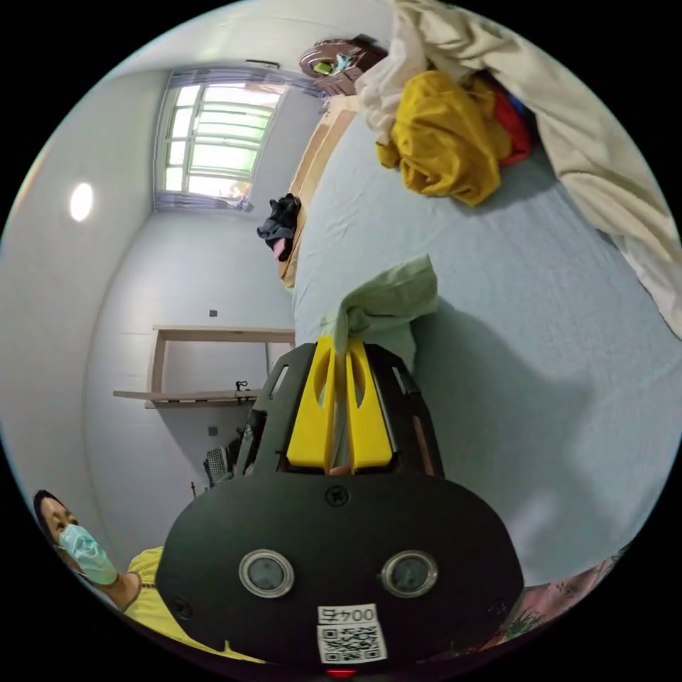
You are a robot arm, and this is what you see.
What distance is point 271,312 from the camera at? I need it in cm.

301.1

Give me the direct distance from point 207,307 to point 428,391. I need it in cm.

314.9

I want the depth gap: how far behind point 340,196 is point 207,307? I need it in cm.

191.5

I need to know: is point 238,214 nearer the camera than point 428,391 is?

No

